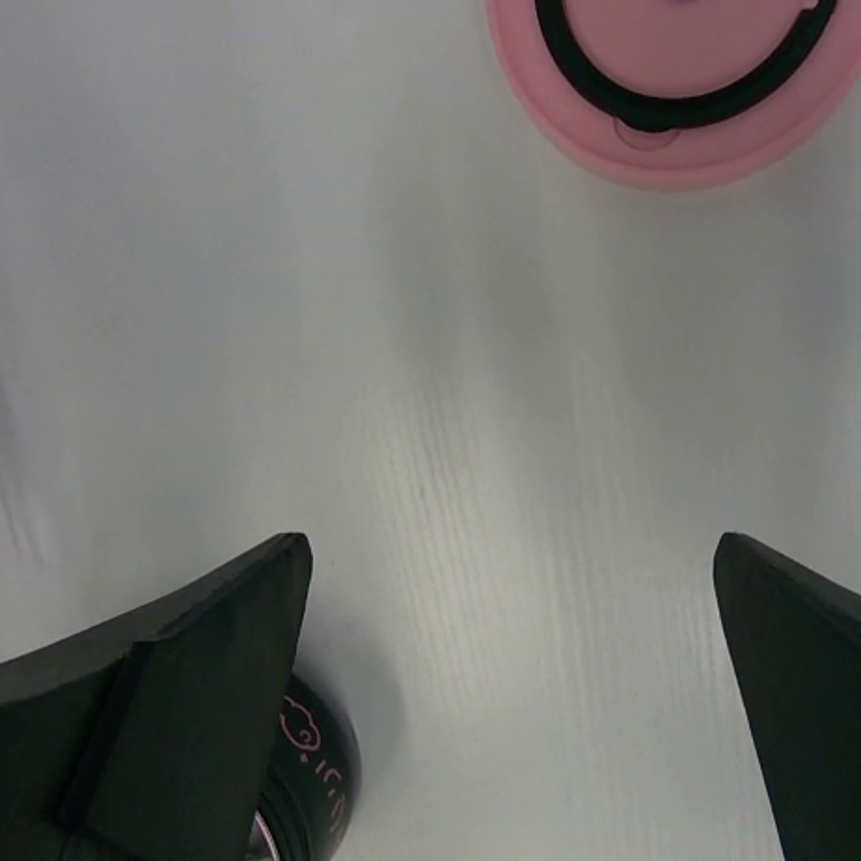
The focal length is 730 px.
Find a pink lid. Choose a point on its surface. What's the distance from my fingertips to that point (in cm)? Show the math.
Where the fingertips would meet: pixel (509, 550), depth: about 14.9 cm
Pink lid: pixel (666, 94), depth: about 22.2 cm
Forward = object depth - fingertip depth = 22.2 - 14.9 = 7.3 cm
Right of the fingertips: about 4.7 cm
Down from the fingertips: about -13.0 cm
Total distance = sqrt(forward^2 + right^2 + down^2) = sqrt(7.3^2 + 4.7^2 + (-13.0)^2) = 15.6 cm
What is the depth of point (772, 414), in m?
0.25
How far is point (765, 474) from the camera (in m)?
0.26
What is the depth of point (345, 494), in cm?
29.4
